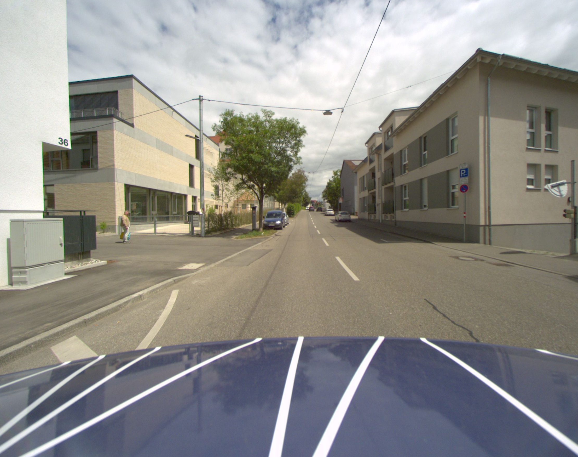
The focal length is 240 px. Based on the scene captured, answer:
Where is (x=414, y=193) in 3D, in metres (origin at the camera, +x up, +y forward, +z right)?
(2.52, 16.83, 9.23)

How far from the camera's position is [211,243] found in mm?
13065

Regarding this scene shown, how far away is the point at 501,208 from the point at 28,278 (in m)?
16.3

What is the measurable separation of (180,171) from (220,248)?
55.5 ft

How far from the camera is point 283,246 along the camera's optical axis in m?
12.0

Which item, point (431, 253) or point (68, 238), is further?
point (431, 253)

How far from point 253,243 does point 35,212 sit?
8233 millimetres

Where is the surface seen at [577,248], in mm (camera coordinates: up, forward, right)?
(-657, 7308, 9470)

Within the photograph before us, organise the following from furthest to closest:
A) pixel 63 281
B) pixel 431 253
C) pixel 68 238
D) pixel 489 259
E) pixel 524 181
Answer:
pixel 524 181 → pixel 431 253 → pixel 489 259 → pixel 68 238 → pixel 63 281

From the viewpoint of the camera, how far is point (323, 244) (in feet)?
39.6

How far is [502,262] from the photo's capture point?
24.1 ft

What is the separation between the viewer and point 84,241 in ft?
23.2

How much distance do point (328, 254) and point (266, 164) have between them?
7938 millimetres

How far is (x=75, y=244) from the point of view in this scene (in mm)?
6800

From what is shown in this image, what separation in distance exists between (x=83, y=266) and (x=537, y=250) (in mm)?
18709

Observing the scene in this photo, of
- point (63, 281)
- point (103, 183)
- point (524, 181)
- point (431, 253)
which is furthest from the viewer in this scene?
point (103, 183)

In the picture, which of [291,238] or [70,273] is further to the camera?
[291,238]

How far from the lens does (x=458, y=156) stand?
38.3ft

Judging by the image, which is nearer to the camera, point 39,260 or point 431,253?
point 39,260

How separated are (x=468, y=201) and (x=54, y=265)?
15.2 m

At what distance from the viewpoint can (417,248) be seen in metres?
10.6

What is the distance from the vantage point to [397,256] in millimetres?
8745

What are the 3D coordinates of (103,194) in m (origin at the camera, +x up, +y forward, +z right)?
(2.35, 16.85, -12.57)
